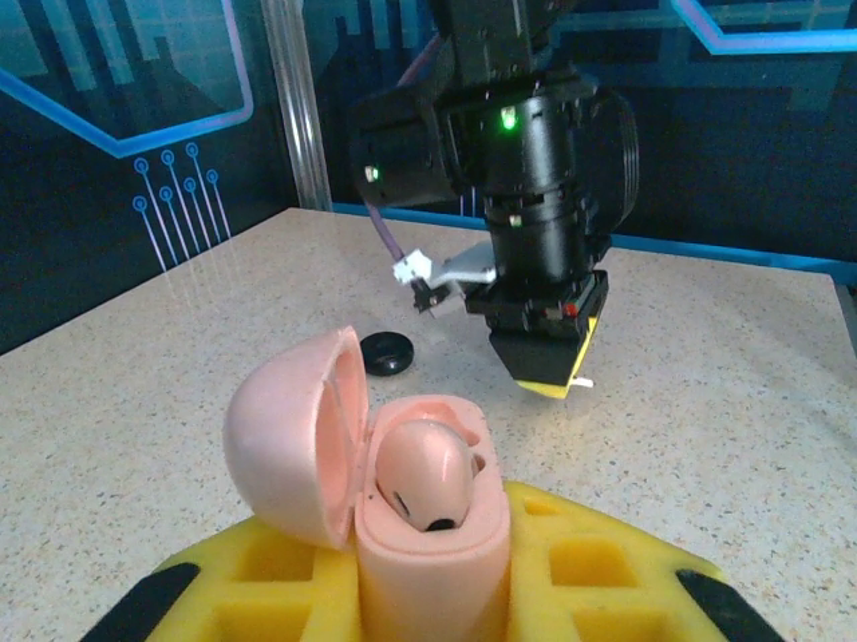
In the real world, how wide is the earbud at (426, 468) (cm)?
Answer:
About 1.3cm
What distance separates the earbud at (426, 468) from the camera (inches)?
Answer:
About 2.5in
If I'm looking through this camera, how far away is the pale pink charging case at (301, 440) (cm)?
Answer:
About 5.8cm
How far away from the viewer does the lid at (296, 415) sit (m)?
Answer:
About 0.061m
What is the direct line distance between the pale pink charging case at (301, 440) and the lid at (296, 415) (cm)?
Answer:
About 0.4cm
